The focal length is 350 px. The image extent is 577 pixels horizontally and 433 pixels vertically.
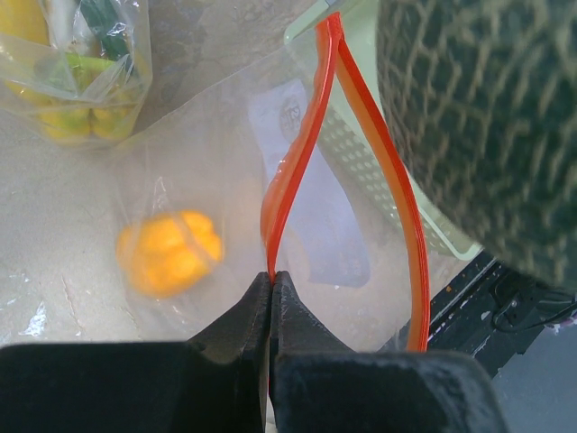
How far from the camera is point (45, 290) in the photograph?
0.309 meters

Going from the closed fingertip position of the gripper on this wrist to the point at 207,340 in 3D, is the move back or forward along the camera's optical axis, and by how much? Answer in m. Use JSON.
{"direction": "back", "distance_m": 0.071}

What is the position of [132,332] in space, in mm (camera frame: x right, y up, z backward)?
(-153, -107, -332)

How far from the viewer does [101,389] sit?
30 mm

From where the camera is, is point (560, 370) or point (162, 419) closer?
point (162, 419)

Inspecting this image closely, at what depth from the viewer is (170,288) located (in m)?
0.287

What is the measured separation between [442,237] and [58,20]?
36.5cm

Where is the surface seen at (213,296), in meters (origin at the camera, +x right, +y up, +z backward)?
(-0.082, -0.078, -0.359)

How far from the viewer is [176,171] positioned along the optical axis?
35.1 centimetres

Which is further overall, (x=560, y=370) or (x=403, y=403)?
(x=560, y=370)

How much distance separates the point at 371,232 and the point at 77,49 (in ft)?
1.098

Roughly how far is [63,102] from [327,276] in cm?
29.8

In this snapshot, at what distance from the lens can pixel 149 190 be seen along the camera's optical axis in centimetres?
34.2

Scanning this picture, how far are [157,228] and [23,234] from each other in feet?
0.425

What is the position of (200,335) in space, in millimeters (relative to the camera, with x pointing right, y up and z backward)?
(-22, -27, -83)

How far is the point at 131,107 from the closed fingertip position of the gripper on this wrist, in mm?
179

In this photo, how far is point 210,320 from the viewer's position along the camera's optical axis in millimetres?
357

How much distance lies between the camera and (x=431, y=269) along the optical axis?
45.6 cm

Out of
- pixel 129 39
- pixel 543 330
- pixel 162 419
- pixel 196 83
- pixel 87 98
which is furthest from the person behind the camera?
pixel 543 330

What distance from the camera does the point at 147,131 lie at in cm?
34.3

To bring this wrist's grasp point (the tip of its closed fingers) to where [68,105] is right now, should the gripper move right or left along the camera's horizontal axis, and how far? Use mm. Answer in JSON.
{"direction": "left", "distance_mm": 125}

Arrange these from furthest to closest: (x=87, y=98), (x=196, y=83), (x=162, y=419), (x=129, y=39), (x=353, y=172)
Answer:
(x=353, y=172)
(x=196, y=83)
(x=129, y=39)
(x=87, y=98)
(x=162, y=419)

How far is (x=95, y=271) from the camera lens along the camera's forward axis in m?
0.323

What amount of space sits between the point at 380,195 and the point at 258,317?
329 millimetres

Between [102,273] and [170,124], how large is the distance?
0.520 ft

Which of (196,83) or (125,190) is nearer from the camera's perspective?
(125,190)

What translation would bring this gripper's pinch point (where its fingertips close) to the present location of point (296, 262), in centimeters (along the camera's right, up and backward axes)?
(1.2, -2.2, -24.3)
